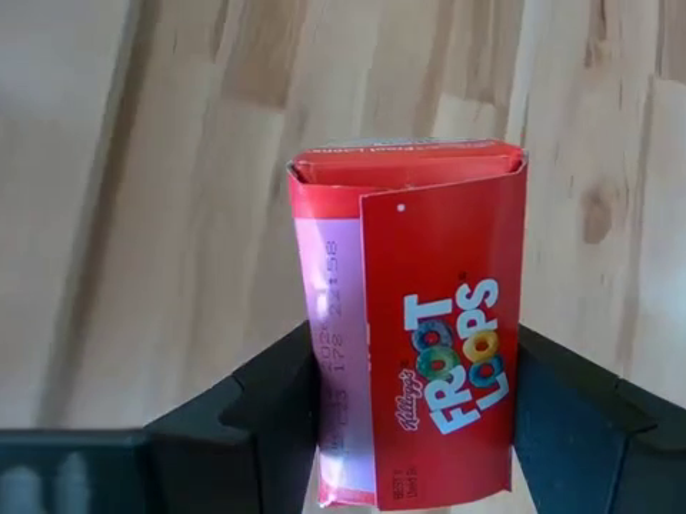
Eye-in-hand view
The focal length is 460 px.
The camera is separated from pixel x=595, y=301 by 10.6 inches.
The camera is separated from pixel x=480, y=354 by 3.3 inches.
The depth at pixel x=272, y=149 is 10.6 inches.
